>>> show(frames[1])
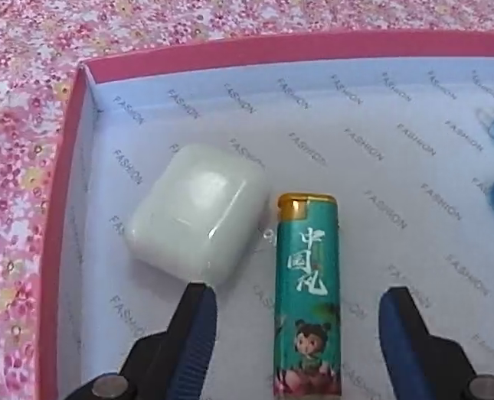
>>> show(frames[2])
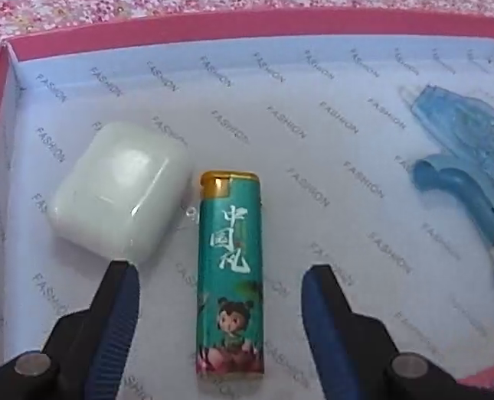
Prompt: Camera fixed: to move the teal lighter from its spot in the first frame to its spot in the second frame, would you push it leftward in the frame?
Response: Yes

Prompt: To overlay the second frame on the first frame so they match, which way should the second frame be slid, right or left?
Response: Right

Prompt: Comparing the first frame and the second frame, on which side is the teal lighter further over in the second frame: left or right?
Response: Left

